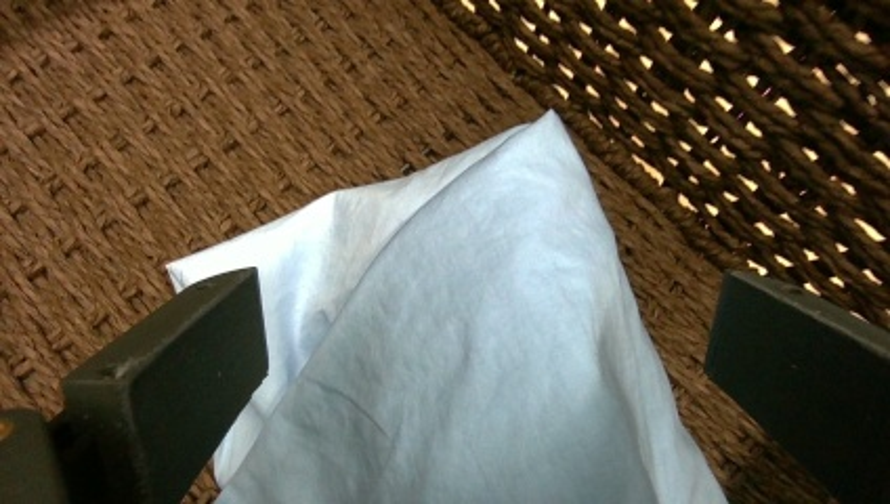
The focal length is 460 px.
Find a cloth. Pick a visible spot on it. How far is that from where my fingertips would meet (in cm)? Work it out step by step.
Where the fingertips would meet: at (483, 282), depth ~ 11.4 cm
Cloth: at (464, 385), depth ~ 10.2 cm
Forward = object depth - fingertip depth = 10.2 - 11.4 = -1.2 cm
Right of the fingertips ~ -0.5 cm
Down from the fingertips ~ 2.2 cm
Straight-line distance = sqrt(forward**2 + right**2 + down**2) = sqrt((-1.2)**2 + (-0.5)**2 + 2.2**2) = 2.6 cm
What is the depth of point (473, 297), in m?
0.11
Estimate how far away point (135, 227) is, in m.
0.16
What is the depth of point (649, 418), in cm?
12.6
